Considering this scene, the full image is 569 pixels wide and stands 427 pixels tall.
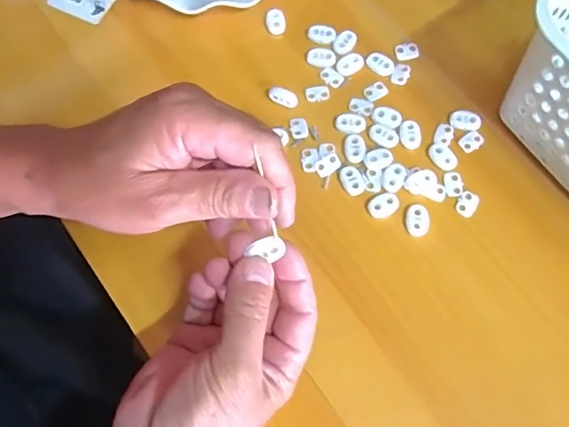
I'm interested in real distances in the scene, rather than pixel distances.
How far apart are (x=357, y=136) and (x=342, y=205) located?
0.05m

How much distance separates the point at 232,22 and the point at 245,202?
242 millimetres

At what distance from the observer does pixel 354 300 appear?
14.41 inches

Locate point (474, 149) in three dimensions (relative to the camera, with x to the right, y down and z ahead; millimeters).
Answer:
(143, -48, 394)

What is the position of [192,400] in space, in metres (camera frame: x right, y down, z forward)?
(-0.044, 0.089, 0.254)

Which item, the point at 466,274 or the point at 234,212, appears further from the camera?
the point at 466,274

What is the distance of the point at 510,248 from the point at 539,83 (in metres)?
0.12

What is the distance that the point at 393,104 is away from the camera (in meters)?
0.41

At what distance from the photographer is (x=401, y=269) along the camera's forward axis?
0.36 metres

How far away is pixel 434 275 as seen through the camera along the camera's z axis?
361 mm

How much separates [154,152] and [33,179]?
6.6cm

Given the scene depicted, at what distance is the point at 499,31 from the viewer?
0.43 metres

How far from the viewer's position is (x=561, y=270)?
14.46 inches

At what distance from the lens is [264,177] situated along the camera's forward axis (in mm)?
261

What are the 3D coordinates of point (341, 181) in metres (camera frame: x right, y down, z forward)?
(0.042, -0.023, 0.385)

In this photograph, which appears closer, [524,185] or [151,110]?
[151,110]

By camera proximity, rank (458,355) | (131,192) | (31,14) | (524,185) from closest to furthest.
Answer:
(131,192) < (458,355) < (524,185) < (31,14)

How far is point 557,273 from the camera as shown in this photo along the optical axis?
367mm

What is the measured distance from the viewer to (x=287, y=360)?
29.6cm

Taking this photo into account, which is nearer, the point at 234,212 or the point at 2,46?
the point at 234,212

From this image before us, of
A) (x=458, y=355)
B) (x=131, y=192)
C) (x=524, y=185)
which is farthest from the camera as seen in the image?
(x=524, y=185)

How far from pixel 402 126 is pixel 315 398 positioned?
209 mm

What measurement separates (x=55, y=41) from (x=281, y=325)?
2.372 feet
